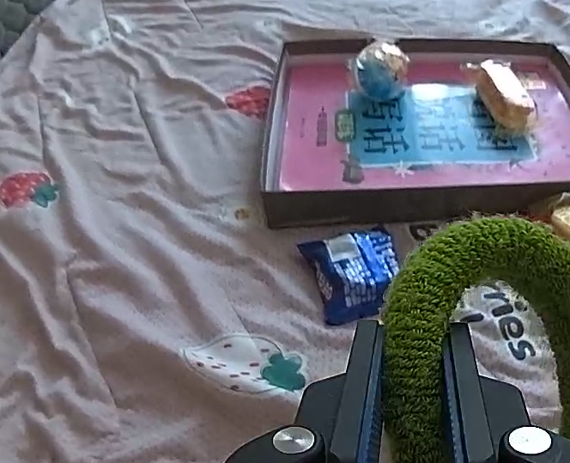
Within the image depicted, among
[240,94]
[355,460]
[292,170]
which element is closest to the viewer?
[355,460]

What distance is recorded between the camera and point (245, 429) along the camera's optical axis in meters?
0.297

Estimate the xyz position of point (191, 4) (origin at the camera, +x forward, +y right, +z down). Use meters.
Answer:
(0.688, -0.143, -0.308)

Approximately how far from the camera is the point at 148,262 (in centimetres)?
39.3

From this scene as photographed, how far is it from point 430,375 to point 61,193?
0.424 meters

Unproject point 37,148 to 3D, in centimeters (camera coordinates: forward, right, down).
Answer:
(50.9, -26.4, -8.0)

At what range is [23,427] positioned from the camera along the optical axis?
1.018 ft

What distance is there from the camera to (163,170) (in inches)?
18.53

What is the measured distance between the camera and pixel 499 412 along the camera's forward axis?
3.44 inches

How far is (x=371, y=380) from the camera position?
0.101 m

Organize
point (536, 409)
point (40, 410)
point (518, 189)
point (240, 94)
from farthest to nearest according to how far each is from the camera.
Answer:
point (240, 94)
point (518, 189)
point (40, 410)
point (536, 409)

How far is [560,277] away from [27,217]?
0.433 m

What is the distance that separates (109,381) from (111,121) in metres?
0.299

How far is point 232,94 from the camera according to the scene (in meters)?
0.543

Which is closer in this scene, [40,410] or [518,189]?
[40,410]

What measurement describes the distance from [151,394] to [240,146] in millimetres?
250

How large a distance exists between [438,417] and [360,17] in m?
0.597

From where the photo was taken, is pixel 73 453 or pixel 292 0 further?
pixel 292 0

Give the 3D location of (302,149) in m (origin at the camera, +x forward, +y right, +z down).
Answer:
(0.470, 0.015, -0.073)

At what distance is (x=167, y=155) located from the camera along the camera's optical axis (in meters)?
0.480

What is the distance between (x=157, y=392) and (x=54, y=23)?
1.908 feet

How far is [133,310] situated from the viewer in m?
0.362

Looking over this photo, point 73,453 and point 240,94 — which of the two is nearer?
point 73,453
